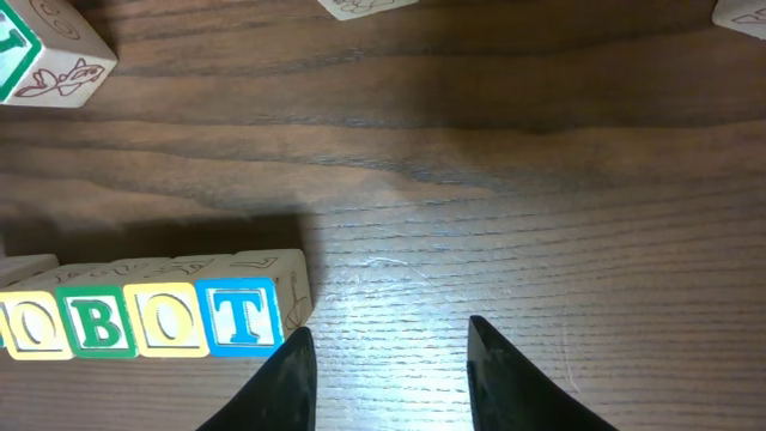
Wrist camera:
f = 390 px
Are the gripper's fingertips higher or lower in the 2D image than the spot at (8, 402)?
higher
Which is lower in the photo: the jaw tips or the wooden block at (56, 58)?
the jaw tips
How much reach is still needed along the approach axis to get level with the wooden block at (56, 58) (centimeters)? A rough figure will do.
7
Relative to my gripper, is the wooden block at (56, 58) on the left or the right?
left
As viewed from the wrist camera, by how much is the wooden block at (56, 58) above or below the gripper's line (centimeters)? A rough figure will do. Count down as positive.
-7
